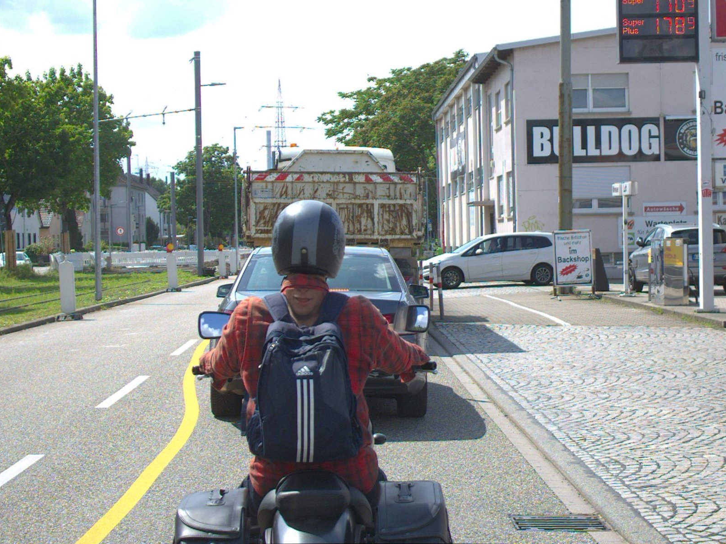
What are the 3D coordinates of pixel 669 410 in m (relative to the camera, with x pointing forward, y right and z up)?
(13.32, 2.62, -1.18)

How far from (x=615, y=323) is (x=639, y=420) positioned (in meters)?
12.6

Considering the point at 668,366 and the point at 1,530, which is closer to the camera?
the point at 1,530

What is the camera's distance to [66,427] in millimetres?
12725

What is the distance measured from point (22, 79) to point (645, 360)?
149 ft

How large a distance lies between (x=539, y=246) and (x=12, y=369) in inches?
1161

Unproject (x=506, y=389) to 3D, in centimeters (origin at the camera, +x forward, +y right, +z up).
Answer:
(1575, 146, -118)

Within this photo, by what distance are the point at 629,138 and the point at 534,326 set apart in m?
25.7

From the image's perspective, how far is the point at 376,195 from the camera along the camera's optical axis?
21.6 metres

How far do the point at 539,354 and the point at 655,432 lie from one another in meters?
7.86

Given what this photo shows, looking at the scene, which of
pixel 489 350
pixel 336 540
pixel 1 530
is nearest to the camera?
pixel 336 540

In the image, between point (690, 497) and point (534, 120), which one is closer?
point (690, 497)

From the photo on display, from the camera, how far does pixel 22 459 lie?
10951 millimetres

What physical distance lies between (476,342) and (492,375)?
5.08m

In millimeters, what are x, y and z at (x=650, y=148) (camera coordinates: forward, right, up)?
(49537, 9169, 3896)

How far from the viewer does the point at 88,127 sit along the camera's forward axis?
76953 mm

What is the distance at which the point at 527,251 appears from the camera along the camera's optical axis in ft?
152

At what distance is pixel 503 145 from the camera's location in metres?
59.2

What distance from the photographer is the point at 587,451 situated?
36.6ft

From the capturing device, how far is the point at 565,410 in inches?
537

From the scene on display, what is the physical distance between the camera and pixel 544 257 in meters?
46.4

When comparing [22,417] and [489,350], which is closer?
[22,417]

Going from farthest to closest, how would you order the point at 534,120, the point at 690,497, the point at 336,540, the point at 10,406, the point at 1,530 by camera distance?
the point at 534,120 > the point at 10,406 > the point at 690,497 > the point at 1,530 > the point at 336,540
